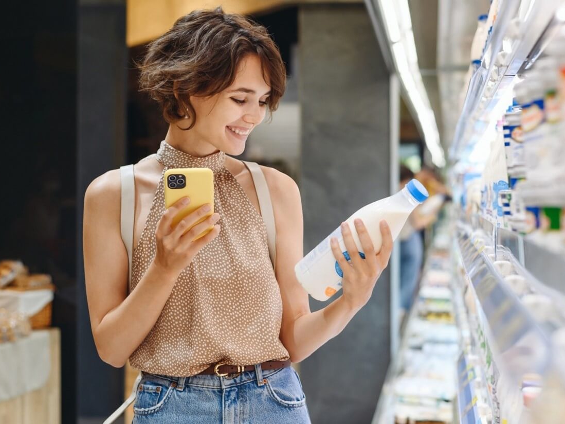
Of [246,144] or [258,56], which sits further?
[246,144]

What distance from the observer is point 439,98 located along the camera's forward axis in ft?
22.2

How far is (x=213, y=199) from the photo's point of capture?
1292mm

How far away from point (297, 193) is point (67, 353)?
2.38 m

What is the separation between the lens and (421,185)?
49.8 inches

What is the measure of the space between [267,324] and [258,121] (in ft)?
1.30

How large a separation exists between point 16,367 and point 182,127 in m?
2.23

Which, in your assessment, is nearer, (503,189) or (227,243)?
(503,189)

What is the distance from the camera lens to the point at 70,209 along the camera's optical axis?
3424 mm

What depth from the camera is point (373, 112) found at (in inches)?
162

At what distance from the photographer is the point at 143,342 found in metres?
1.29

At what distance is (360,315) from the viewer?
13.5 feet

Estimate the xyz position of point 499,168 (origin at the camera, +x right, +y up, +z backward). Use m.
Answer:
(0.36, 0.07, -1.13)

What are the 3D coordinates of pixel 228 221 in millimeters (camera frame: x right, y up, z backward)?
(-108, -19, -1356)

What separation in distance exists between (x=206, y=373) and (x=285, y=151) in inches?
139

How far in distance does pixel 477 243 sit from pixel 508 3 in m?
0.83

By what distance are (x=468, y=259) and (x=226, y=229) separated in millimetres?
558

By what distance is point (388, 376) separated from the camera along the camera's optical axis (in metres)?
3.60

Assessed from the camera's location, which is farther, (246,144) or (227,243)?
(246,144)

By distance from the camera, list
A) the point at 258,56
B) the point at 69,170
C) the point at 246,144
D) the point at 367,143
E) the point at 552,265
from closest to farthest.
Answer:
the point at 552,265 → the point at 258,56 → the point at 69,170 → the point at 367,143 → the point at 246,144

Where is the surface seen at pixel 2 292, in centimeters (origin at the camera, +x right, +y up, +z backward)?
(-134, -38, -325)

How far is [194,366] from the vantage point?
4.00 feet

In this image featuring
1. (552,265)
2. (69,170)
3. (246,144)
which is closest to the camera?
(552,265)
